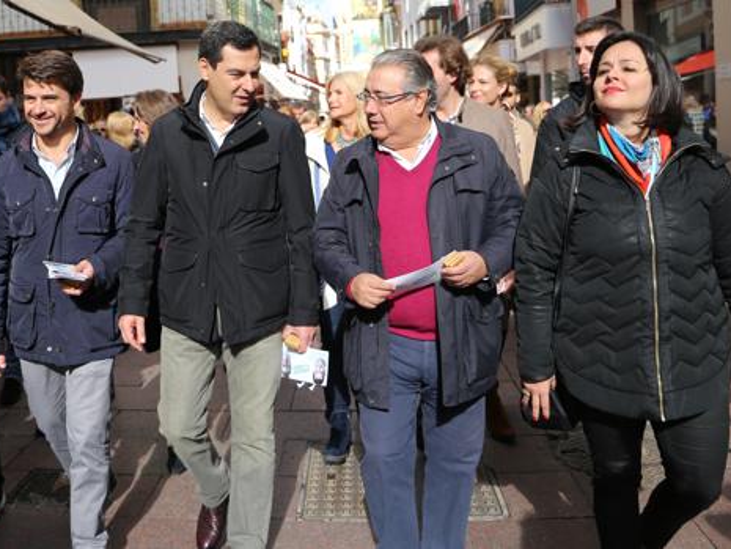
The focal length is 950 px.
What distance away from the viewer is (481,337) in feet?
10.8

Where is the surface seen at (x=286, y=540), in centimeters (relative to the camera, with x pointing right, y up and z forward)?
(-34, -114, 405)

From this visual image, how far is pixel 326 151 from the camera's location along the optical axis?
4953 millimetres

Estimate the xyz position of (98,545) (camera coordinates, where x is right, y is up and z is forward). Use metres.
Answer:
(-1.04, -1.05, 3.69)

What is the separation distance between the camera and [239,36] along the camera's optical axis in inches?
139

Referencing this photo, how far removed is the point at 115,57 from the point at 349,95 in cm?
1869

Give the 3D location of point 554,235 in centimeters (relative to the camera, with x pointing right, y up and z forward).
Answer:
(59, 12, 295)

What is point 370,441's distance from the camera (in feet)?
11.0

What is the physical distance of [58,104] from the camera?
3.75 meters

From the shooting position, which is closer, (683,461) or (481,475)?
(683,461)

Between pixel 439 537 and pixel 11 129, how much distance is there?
4336 mm

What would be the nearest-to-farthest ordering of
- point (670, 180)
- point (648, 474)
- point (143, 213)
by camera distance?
1. point (670, 180)
2. point (143, 213)
3. point (648, 474)

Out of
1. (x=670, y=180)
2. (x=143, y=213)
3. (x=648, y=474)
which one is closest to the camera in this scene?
(x=670, y=180)

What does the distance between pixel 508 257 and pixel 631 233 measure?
22.2 inches

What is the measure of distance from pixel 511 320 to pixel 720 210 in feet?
19.9

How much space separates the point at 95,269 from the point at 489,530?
6.51 feet

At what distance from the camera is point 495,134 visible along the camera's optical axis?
4855mm

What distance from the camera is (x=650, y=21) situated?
1575cm

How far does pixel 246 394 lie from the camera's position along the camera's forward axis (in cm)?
371

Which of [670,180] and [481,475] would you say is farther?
[481,475]

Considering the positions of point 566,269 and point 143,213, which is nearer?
point 566,269

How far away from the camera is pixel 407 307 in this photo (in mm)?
3244

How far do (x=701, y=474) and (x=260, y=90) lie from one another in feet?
6.88
